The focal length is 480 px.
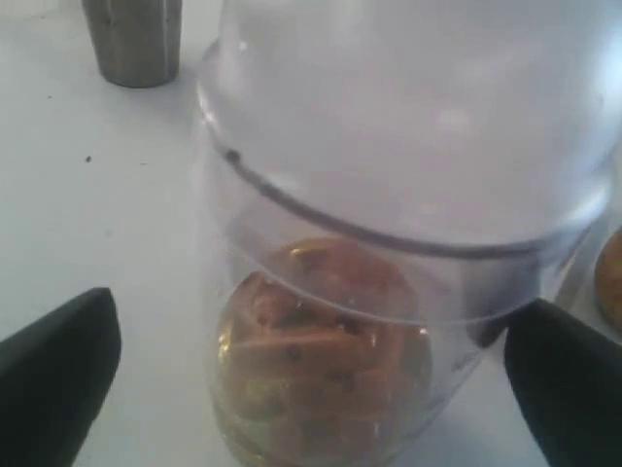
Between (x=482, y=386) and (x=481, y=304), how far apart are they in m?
0.046

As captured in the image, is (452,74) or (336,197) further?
(452,74)

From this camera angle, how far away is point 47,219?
262 millimetres

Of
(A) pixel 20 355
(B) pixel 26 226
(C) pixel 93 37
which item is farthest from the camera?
(C) pixel 93 37

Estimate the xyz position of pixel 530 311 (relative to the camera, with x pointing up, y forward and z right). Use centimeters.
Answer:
(-2.2, 11.0, 5.0)

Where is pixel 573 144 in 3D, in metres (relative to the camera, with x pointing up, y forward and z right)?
(0.057, 0.395, 0.216)

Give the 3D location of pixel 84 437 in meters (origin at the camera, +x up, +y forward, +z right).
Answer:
(-0.049, 0.106, -0.049)

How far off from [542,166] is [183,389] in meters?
0.299

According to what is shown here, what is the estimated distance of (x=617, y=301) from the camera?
252 mm

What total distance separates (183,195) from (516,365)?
8.70 inches

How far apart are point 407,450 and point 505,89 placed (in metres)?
0.373

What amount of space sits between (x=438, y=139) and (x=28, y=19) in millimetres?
385

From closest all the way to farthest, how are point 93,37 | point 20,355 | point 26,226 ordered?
point 20,355
point 26,226
point 93,37

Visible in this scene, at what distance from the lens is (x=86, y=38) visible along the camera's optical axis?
43.3 centimetres

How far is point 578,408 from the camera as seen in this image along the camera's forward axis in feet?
0.304

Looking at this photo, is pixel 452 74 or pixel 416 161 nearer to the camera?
pixel 416 161

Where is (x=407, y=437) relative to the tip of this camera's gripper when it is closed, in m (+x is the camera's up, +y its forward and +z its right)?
(-0.057, 0.076, 0.038)

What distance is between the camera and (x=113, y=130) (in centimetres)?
33.2

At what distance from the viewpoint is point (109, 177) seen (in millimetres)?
294

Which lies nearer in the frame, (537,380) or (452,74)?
(537,380)

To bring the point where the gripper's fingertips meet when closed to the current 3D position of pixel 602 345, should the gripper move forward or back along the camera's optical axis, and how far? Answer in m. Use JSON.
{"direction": "back", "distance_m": 0.028}

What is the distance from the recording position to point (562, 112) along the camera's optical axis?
0.438 m

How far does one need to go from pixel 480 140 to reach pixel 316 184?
15.4 centimetres

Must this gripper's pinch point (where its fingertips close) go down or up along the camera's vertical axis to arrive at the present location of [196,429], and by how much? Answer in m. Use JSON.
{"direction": "down", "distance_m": 0.050}

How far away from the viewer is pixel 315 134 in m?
0.355

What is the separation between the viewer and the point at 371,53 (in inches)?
19.02

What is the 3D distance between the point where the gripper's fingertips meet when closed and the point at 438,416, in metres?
0.113
